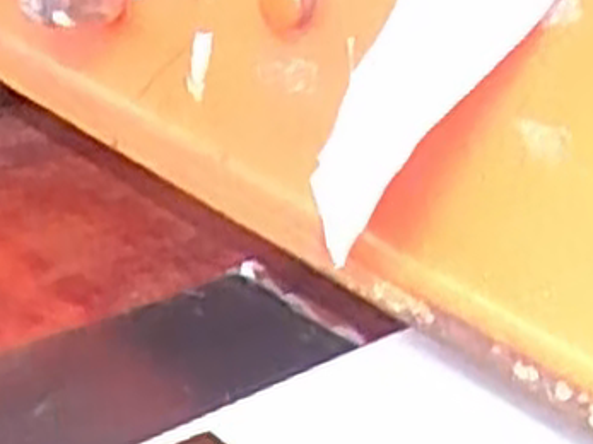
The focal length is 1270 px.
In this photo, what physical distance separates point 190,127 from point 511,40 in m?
0.298

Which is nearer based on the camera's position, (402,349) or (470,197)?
(470,197)

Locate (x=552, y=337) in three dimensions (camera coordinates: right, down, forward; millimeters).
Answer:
(139, 63, 707)

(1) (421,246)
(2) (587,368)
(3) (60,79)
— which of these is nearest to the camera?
(2) (587,368)

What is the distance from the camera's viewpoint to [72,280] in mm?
951

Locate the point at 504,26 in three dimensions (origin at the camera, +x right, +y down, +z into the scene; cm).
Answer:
(11.0, -10.4, 69.1)

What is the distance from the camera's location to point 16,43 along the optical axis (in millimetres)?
1006

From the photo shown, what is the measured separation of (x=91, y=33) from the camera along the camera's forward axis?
0.923 m

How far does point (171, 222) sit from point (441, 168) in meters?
0.348

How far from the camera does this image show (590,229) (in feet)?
2.281

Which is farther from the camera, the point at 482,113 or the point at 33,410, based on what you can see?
the point at 33,410

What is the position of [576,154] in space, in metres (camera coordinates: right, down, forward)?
(0.146, -0.035, 0.682)

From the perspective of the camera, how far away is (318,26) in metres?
0.808

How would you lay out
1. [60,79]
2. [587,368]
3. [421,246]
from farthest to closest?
[60,79], [421,246], [587,368]

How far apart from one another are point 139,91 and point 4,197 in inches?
7.43

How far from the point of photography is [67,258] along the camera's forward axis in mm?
965

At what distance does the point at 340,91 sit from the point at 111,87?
0.222 metres

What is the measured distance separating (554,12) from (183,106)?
335mm

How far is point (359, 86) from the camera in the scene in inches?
30.62

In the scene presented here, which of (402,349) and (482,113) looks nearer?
(482,113)

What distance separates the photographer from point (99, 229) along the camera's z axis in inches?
40.11

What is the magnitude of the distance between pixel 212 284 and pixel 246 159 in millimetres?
111

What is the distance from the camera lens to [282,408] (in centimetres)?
81.0
